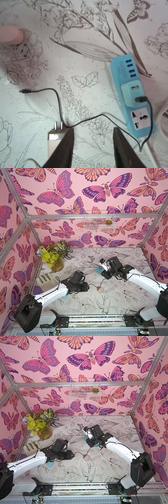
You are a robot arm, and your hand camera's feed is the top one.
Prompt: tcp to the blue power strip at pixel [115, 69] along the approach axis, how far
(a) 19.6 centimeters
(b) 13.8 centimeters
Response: b

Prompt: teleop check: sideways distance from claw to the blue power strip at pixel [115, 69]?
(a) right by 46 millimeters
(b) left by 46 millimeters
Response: a

